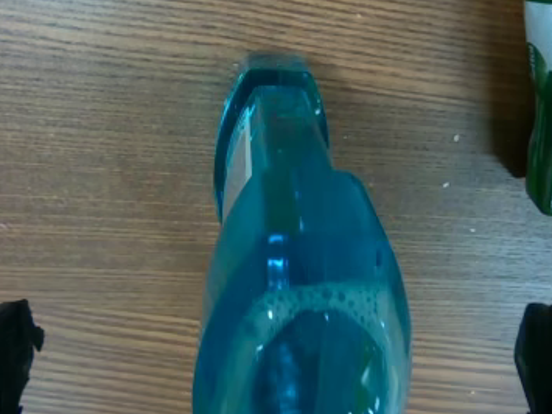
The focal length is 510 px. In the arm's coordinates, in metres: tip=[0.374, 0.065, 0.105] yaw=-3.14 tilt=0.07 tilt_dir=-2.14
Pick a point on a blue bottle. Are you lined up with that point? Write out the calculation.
Blue bottle: at (305, 329)
Where the gripper would land: (265, 120)
Offset right in the image ≈ 0.004 m
Offset up in the image ≈ 0.016 m (as if seen from straight overhead; perspective puts the point's pixel below the landing spot)
Image right, in the arm's axes = (cos(yaw), sin(yaw)) = (cos(-3.14), sin(-3.14)) = (-1.000, -0.002)
Image up, in the arm's axes = (-sin(yaw), cos(yaw)) = (0.002, -1.000)
Move = offset right × image right + offset up × image up = 0.004 × (-1.000, -0.002) + 0.016 × (0.002, -1.000) = (-0.004, -0.016) m
Goal = tip + move = (0.374, 0.065) + (-0.004, -0.016) = (0.370, 0.049) m
Distance to move = √((-0.004)² + (-0.016)²) = 0.016 m
Lined up (within 0.02 m)? 0.016 < 0.02, so yes
